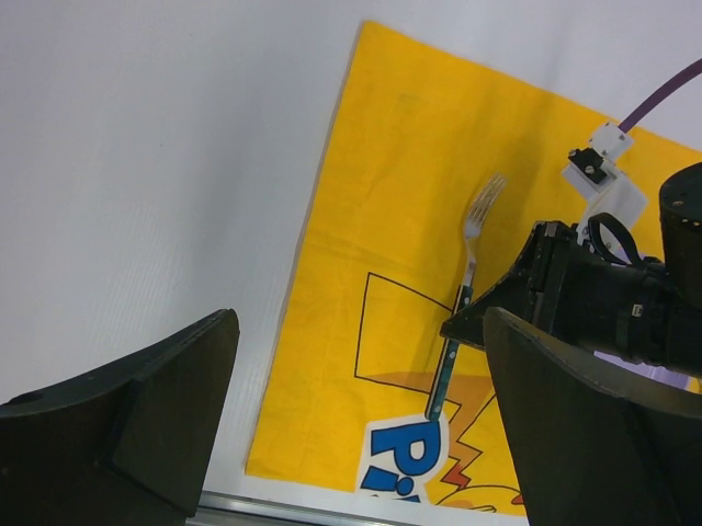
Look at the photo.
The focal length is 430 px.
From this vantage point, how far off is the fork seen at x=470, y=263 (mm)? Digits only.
380

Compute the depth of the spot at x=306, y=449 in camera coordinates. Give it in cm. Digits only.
36.5

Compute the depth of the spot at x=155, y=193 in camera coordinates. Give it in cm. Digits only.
32.6

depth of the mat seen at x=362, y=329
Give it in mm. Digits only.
366

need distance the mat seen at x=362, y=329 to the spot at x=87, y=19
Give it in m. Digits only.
0.313

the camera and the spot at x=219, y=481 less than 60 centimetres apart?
yes

